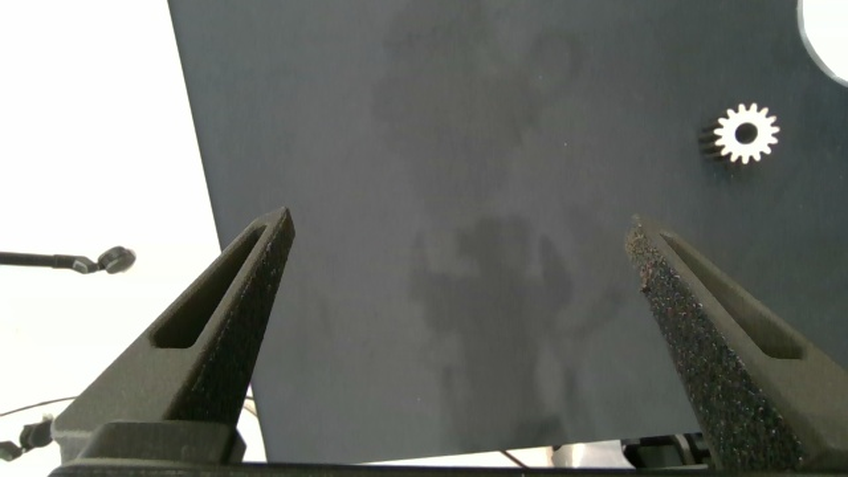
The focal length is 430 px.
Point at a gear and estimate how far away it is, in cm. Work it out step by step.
Position in the image: (746, 130)
Endpoints: (713, 133), (775, 133)
Span in the image = 775 − 713 = 62 px
True span ≈ 4.2 cm
Depth = focal length × true span ÷ span in the image = 430 × 4.2 ÷ 62 = 29.1 cm
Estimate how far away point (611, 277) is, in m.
0.350
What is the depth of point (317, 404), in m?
0.397
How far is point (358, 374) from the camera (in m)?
0.389
